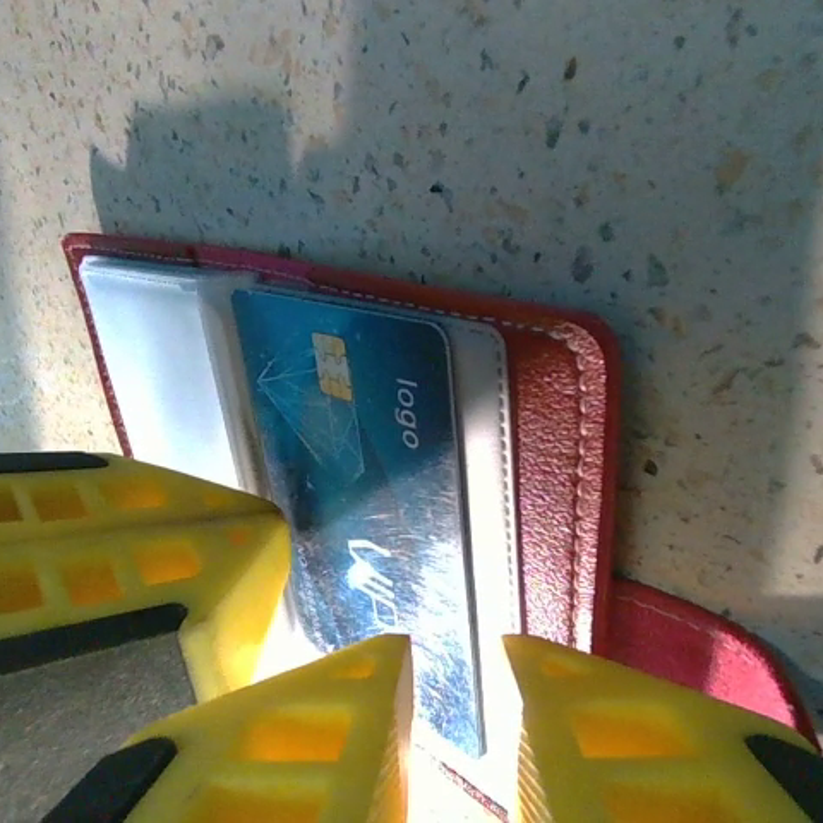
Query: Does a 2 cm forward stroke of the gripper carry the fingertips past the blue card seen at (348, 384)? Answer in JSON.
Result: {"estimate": false}
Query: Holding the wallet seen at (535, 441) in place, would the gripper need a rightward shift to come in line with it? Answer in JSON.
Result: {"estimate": true}
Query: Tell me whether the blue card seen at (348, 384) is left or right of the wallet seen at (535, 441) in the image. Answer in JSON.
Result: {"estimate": "left"}
